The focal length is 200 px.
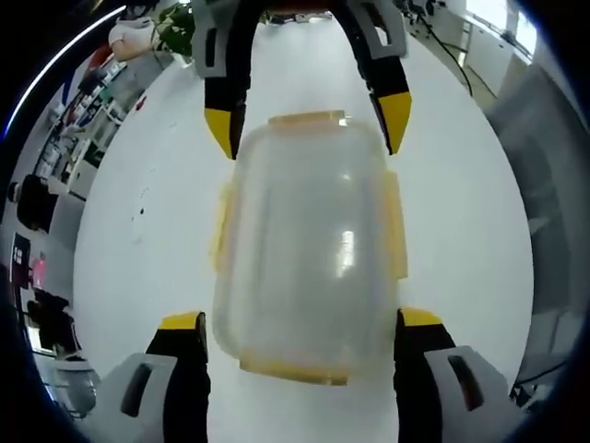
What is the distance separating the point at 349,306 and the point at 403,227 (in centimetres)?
8.8

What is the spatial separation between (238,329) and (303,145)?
21.2 centimetres

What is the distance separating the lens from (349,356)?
0.457 feet

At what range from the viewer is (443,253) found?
149 mm

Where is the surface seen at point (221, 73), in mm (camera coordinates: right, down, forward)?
(-47, -89, 85)

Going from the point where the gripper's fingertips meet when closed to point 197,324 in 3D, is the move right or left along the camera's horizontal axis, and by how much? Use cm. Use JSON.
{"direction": "left", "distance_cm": 5.0}

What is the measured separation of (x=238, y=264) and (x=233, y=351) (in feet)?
0.31

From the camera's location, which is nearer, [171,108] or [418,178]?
[418,178]

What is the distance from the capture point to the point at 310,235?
0.596ft

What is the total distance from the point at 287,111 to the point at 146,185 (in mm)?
283

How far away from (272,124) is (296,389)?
0.31 m

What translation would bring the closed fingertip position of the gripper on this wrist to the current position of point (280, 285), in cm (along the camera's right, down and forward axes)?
(-1.6, 0.8, 4.8)

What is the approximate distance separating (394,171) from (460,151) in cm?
11.0

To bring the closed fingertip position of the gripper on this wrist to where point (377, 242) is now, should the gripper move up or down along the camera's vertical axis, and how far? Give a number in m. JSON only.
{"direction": "up", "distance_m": 0.032}

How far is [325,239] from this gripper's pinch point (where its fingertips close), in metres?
0.07

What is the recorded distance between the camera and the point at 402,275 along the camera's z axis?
0.505ft

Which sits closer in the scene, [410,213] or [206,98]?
[206,98]

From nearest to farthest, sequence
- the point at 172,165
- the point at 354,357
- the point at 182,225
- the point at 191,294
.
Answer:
the point at 354,357 < the point at 191,294 < the point at 182,225 < the point at 172,165

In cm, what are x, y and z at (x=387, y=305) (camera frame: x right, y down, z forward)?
(7.6, 7.2, 14.8)

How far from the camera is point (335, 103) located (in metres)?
0.23

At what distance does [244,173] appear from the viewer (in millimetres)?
223

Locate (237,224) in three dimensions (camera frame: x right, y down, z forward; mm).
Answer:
(-67, 3, 202)

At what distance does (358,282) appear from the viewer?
159mm

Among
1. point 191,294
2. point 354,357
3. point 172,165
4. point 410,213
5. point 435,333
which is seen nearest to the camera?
point 435,333

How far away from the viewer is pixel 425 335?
0.07m

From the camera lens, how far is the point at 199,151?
0.849 feet

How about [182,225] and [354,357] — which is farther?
[182,225]
